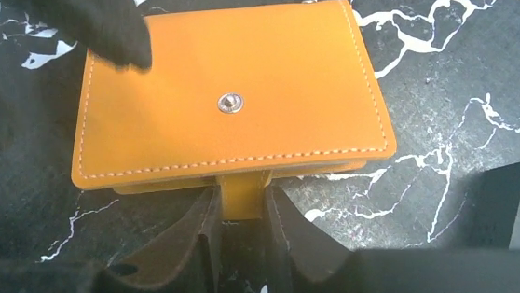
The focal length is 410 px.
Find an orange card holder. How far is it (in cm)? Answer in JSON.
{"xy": [254, 108], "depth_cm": 13.3}
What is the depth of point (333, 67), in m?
0.14
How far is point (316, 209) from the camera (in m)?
0.16
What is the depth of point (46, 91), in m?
0.17
